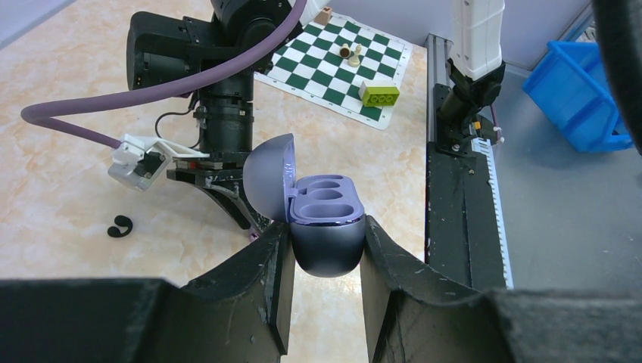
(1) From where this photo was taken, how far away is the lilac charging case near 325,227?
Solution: Somewhere near 0.106 metres.
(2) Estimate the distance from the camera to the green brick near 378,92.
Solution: Depth: 0.599 metres.
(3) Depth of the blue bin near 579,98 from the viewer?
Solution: The depth is 0.652 metres.
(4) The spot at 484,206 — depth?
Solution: It's 0.533 metres away.
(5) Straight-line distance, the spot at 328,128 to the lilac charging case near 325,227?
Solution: Estimated: 0.468 metres.
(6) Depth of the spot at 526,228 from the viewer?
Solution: The camera is 0.528 metres from the spot at 526,228.
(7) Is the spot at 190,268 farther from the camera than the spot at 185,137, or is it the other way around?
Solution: I think the spot at 185,137.
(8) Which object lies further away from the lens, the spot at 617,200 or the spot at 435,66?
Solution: I think the spot at 435,66.
